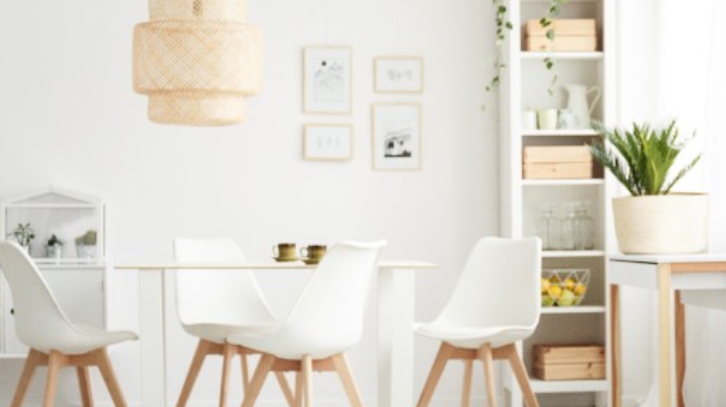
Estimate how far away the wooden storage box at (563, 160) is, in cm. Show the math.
Edges: (522, 162), (594, 161)
Real size ≈ 33.7 cm
Size in pixels = √((594 − 522)² + (162 − 161)²) = 72 px
Focal length ≈ 1340 px
Depth = focal length × real size / size in pixels = 1340 × 33.7 / 72 = 627.2 cm
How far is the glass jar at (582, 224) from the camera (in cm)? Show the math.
Edges: (583, 203), (583, 250)
Real size ≈ 22.2 cm
Size in pixels = 250 − 203 = 47 px
Depth = focal length × real size / size in pixels = 1340 × 22.2 / 47 = 632.9 cm
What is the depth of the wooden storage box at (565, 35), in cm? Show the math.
Edges: (522, 35), (599, 35)
Real size ≈ 35.8 cm
Size in pixels = 599 − 522 = 77 px
Depth = focal length × real size / size in pixels = 1340 × 35.8 / 77 = 623.0 cm
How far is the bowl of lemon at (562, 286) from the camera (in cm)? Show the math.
Edges: (540, 289), (588, 289)
Real size ≈ 22.1 cm
Size in pixels = 588 − 540 = 48 px
Depth = focal length × real size / size in pixels = 1340 × 22.1 / 48 = 617.0 cm
